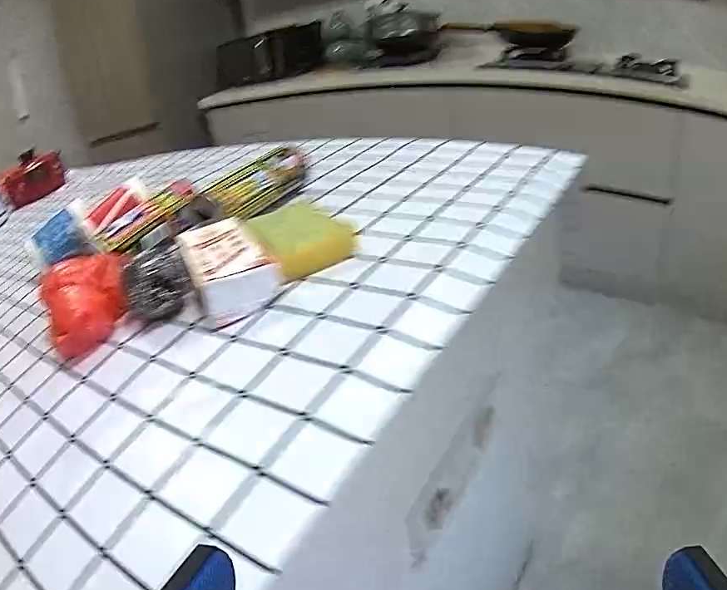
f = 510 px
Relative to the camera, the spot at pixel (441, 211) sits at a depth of 445 mm.
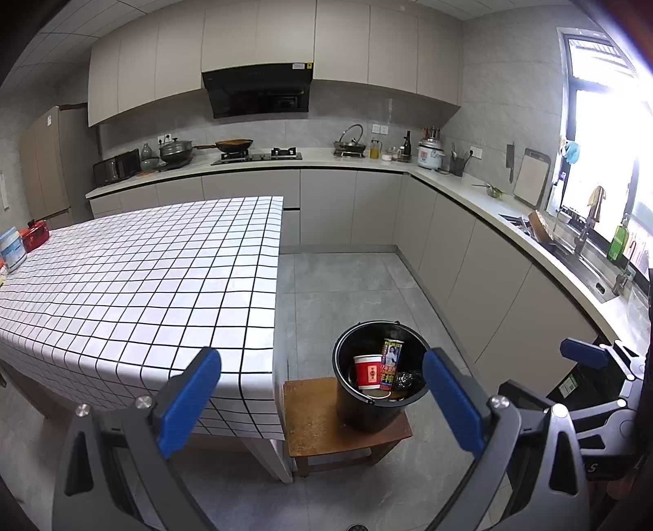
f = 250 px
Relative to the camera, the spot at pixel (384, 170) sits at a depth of 1784 mm.
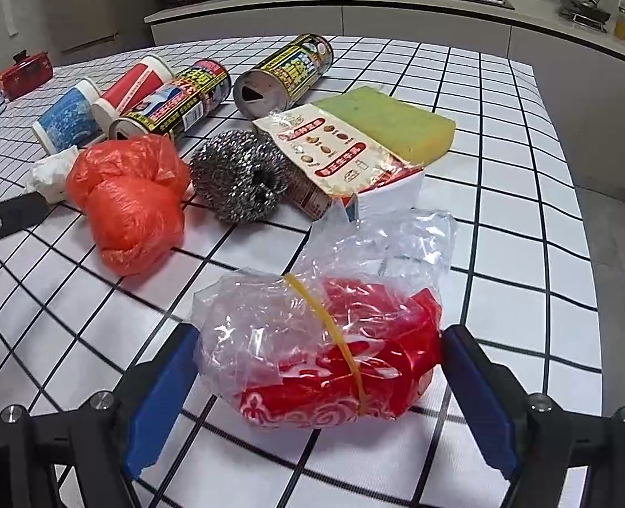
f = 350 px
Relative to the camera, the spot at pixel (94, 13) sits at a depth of 1518 mm.
